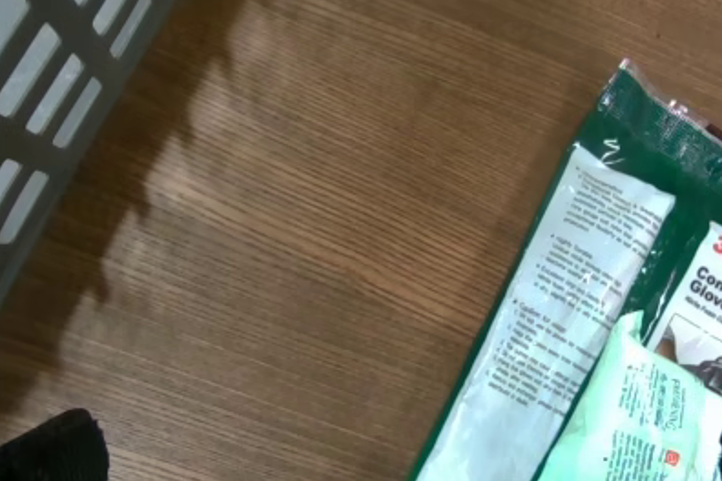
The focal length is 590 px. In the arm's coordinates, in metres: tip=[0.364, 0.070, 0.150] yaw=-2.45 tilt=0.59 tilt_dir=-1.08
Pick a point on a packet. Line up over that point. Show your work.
Packet: pixel (675, 234)
Spot straight below the gripper: (362, 357)
Offset right in the picture ≈ 0.141 m
Offset up in the picture ≈ 0.056 m
Picture right, in the arm's axes = (cos(yaw), sin(yaw)) = (cos(-2.45), sin(-2.45)) = (-0.770, -0.638)
Picture up, in the arm's axes = (-sin(yaw), cos(yaw)) = (0.638, -0.770)
Move = offset right · picture right + offset up · picture up = 0.141 · (-0.770, -0.638) + 0.056 · (0.638, -0.770) = (-0.073, -0.133) m
Target = tip + move = (0.364, 0.070) + (-0.073, -0.133) = (0.291, -0.063) m
Distance to move = √((-0.073)² + (-0.133)²) = 0.152 m
Already lined up (within 0.02 m)? 0.152 ≥ 0.02, so no
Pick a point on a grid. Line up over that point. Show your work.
Grid: pixel (2, 0)
Spot straight below the gripper: (362, 357)
Offset right in the picture ≈ -0.090 m
Offset up in the picture ≈ 0.091 m
Picture right, in the arm's axes = (cos(yaw), sin(yaw)) = (cos(-2.45), sin(-2.45)) = (-0.770, -0.638)
Picture up, in the arm's axes = (-sin(yaw), cos(yaw)) = (0.638, -0.770)
Move = offset right · picture right + offset up · picture up = -0.090 · (-0.770, -0.638) + 0.091 · (0.638, -0.770) = (0.127, -0.013) m
Target = tip + move = (0.364, 0.070) + (0.127, -0.013) = (0.491, 0.057) m
Distance to move = √(0.127² + (-0.013)²) = 0.128 m
Already lined up (within 0.02 m)? 0.128 ≥ 0.02, so no
